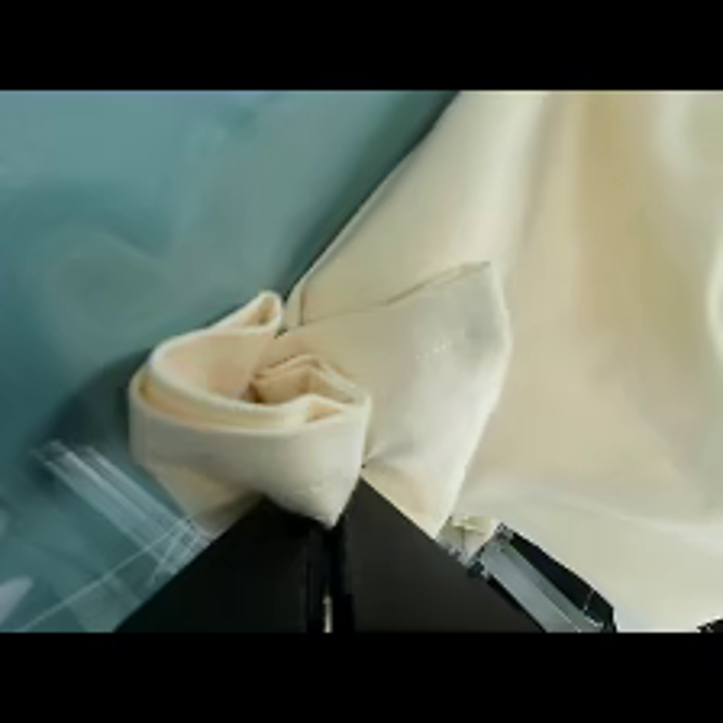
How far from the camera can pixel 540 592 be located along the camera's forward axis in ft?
1.67

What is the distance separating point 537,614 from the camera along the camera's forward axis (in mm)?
503

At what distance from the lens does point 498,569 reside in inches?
20.40
